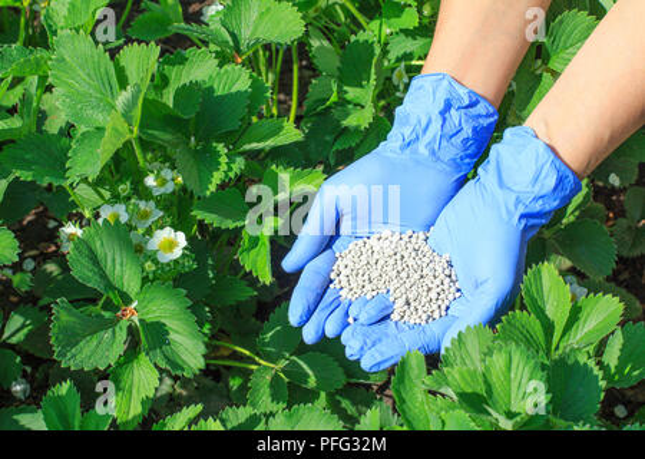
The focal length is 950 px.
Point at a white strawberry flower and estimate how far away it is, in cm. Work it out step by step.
Location: (168, 244)
Edge pixels: (148, 247), (185, 241)
Size in pixels = sqrt((185 - 148)^2 + (247 - 241)^2) = 37 px
Real size: about 2.7 cm
Distance from the camera = focal length * real size / size in pixels = 950 * 2.7 / 37 = 69.3 cm
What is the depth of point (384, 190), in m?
0.76
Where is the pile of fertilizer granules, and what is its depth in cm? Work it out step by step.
Location: (397, 274)
Edge pixels: (336, 256), (460, 293)
Size in pixels = sqrt((460 - 336)^2 + (293 - 256)^2) = 129 px
Real size: about 10.2 cm
Distance from the camera = focal length * real size / size in pixels = 950 * 10.2 / 129 = 75.1 cm
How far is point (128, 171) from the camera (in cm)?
74.0
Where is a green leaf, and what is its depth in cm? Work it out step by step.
Location: (83, 79)
Edge pixels: (69, 32), (98, 126)
Size in pixels = sqrt((98 - 69)^2 + (126 - 32)^2) = 98 px
Real size: about 7.0 cm
Distance from the camera = focal length * real size / size in pixels = 950 * 7.0 / 98 = 67.9 cm
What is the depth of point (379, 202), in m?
0.76
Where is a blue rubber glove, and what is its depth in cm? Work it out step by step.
Location: (389, 168)
Edge pixels: (288, 314), (469, 91)
Size in pixels = sqrt((469 - 288)^2 + (314 - 91)^2) = 287 px
Real size: about 23.3 cm
Distance from the camera = focal length * real size / size in pixels = 950 * 23.3 / 287 = 77.1 cm
